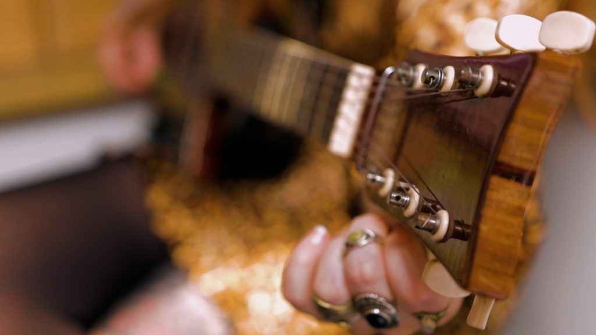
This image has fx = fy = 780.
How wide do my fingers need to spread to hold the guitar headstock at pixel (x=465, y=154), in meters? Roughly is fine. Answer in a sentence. The real-world width of the guitar headstock at pixel (x=465, y=154) is close to 0.08 m.
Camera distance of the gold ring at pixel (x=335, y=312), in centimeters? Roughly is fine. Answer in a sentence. The gold ring at pixel (x=335, y=312) has a depth from the camera of 33 cm.
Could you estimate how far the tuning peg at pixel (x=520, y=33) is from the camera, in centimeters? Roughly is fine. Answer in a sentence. Looking through the camera, the tuning peg at pixel (x=520, y=33) is about 27 cm away.
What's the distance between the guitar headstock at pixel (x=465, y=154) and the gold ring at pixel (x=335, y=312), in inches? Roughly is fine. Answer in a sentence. In the real scene, the guitar headstock at pixel (x=465, y=154) and the gold ring at pixel (x=335, y=312) are separated by 4 in, point to point.
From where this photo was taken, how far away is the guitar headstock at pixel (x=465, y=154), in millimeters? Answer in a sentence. The guitar headstock at pixel (x=465, y=154) has a depth from the camera of 275 mm.
